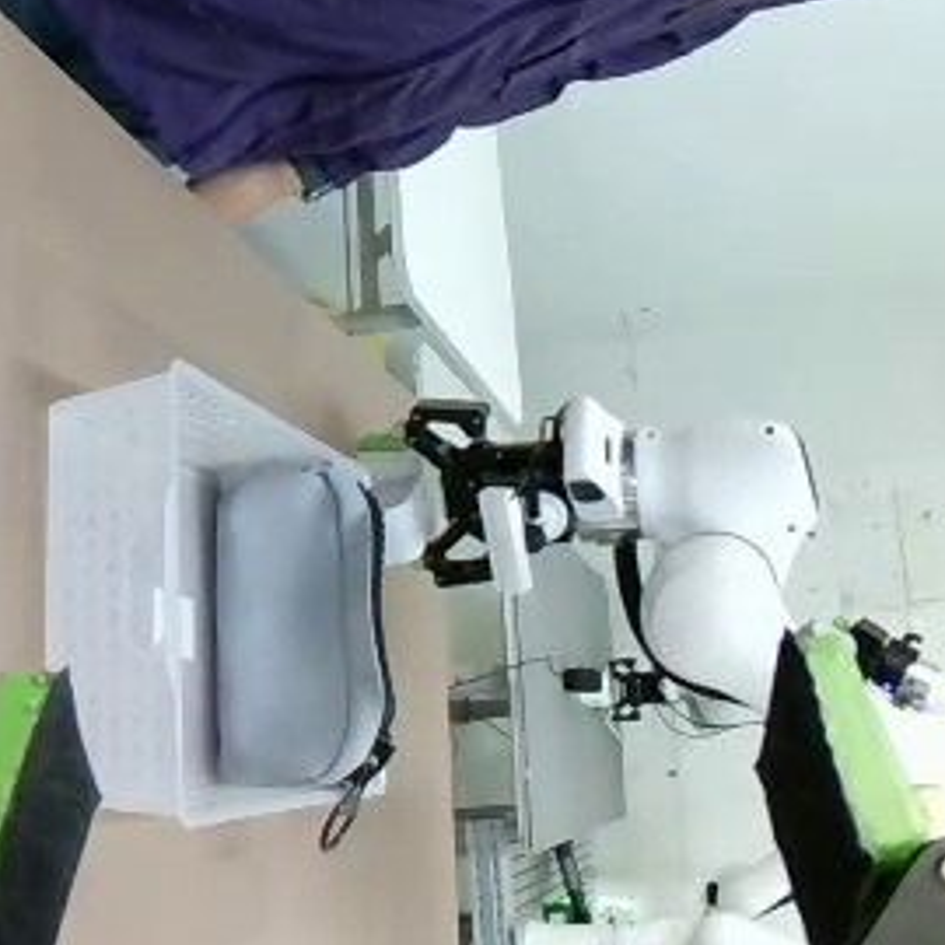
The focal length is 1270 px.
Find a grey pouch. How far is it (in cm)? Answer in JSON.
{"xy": [302, 666], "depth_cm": 70.7}
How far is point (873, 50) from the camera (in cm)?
269.3
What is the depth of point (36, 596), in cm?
56.9
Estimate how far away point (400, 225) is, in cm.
152.4
